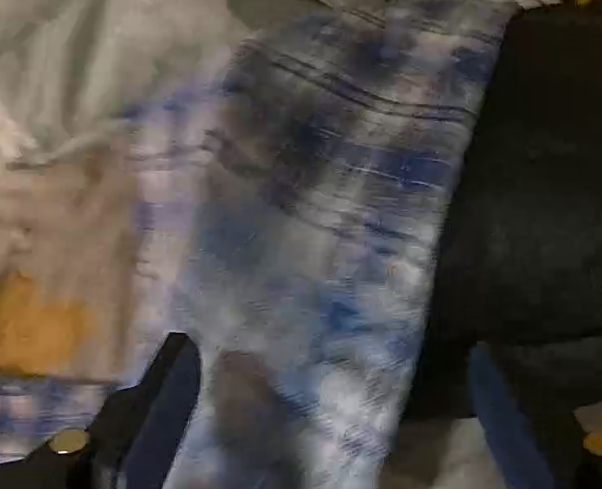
> How far from the camera would you say the point at (348, 4) is? [millimeters] A rough figure will do.
513
> How far from the camera would you say the point at (541, 269) is? [millimeters] A rough figure will do.
156
> How far from the camera would you say the point at (32, 414) is? [millimeters] A rough figure will do.
256
> How far from the camera would you say the point at (108, 362) is? [millimeters] A rough figure will do.
284
> How far from the camera would you say the point at (37, 263) is? [millimeters] A rough figure will do.
376
> How far from the camera would you say the point at (404, 70) is? [millimeters] A rough figure will do.
185
